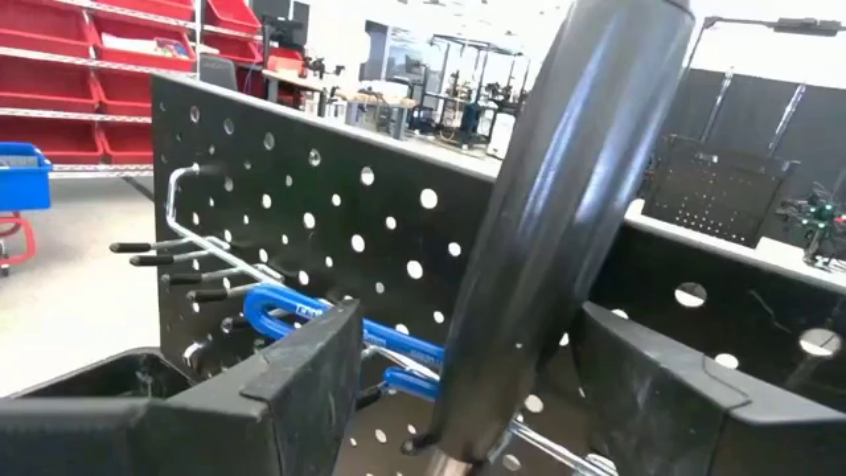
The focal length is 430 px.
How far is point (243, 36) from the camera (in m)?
3.588
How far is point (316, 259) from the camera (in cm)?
17.1
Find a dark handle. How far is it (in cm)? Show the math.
Pixel: (555, 226)
Opposite edges: (491, 198), (609, 244)
Size in the image = √((609 - 491)² + (244 - 198)²) = 127 px
Actual size ≈ 2.7 cm
Distance = focal length · actual size / size in the image = 430 · 2.7 / 127 = 9.1 cm
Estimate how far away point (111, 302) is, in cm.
188.3
